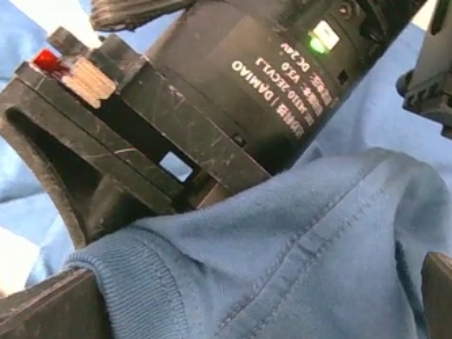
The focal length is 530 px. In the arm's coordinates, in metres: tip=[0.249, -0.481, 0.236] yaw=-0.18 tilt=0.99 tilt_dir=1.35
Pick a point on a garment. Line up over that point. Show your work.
Garment: pixel (265, 308)
Going straight down, the gripper lands at: (271, 259)
Gap right in the picture ≈ -0.002 m
Gap up in the picture ≈ -0.012 m
Picture right, in the arm's axes = (cos(yaw), sin(yaw)) = (cos(-0.18), sin(-0.18)) = (0.984, -0.179)
Picture up, in the arm's axes = (-sin(yaw), cos(yaw)) = (0.179, 0.984)
Move = gap right · picture right + gap up · picture up = -0.002 · (0.984, -0.179) + (-0.012) · (0.179, 0.984) = (-0.004, -0.011) m
New position = tip + move = (0.249, -0.481) + (-0.004, -0.011) = (0.245, -0.492) m
Distance to move = √((-0.004)² + (-0.011)²) = 0.012 m
Lined up before moving (within 0.02 m)? 0.012 < 0.02, so yes
